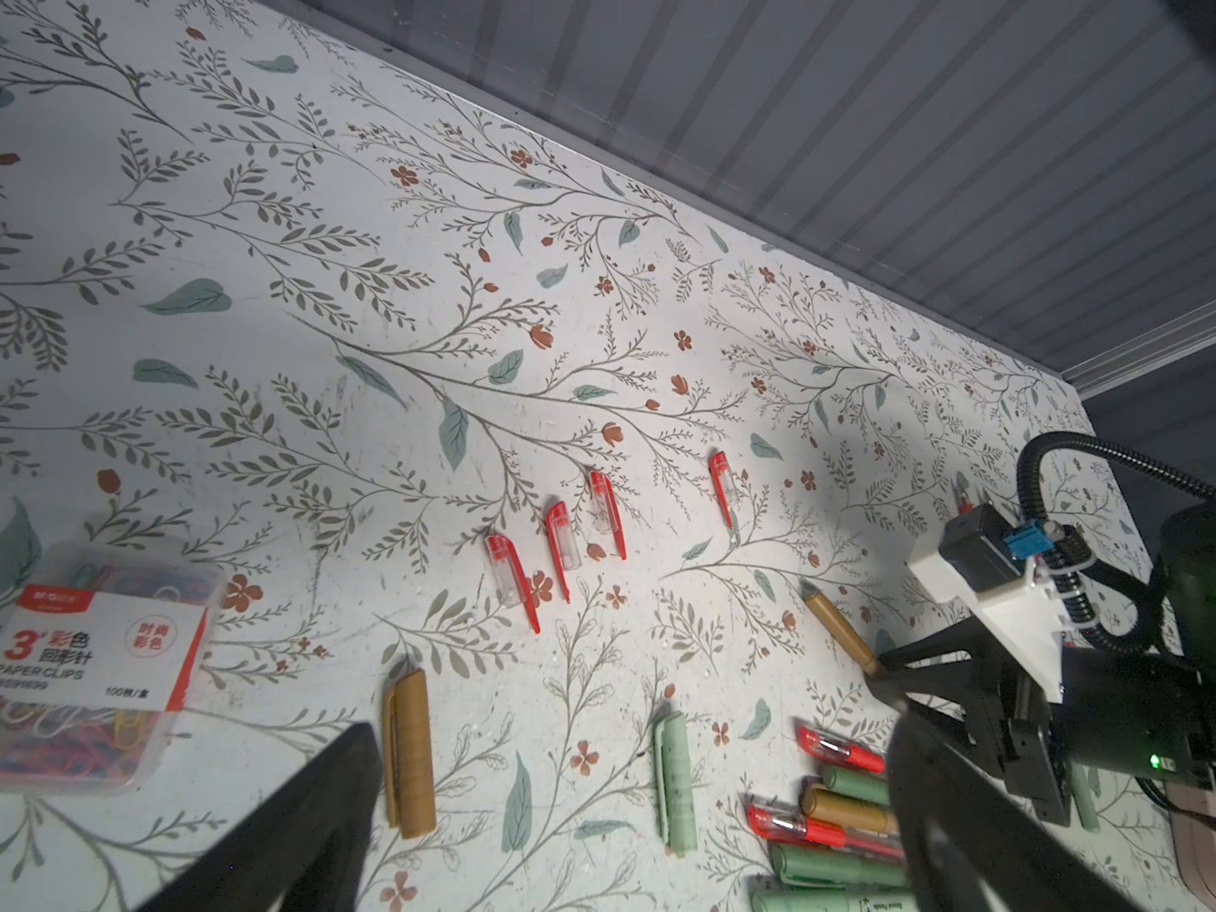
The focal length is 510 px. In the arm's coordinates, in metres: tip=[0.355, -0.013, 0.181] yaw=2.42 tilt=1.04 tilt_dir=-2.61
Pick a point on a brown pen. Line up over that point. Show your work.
Brown pen: at (404, 704)
Where the gripper would land: (456, 749)
Gap right in the image ≈ -0.026 m
Gap up in the image ≈ 0.016 m
Image right, in the arm's axes = (cos(yaw), sin(yaw)) = (cos(2.42), sin(2.42)) = (-0.751, 0.661)
Image up, in the arm's axes = (-sin(yaw), cos(yaw)) = (-0.661, -0.751)
Move = gap right * image right + gap up * image up = -0.026 * (-0.751, 0.661) + 0.016 * (-0.661, -0.751) = (0.009, -0.029) m
Goal = tip + move = (0.355, -0.013) + (0.009, -0.029) = (0.364, -0.042) m
Distance to move = sqrt(0.009^2 + (-0.029)^2) = 0.030 m
Lined up to begin with (within 0.02 m)? 0.030 >= 0.02, so no
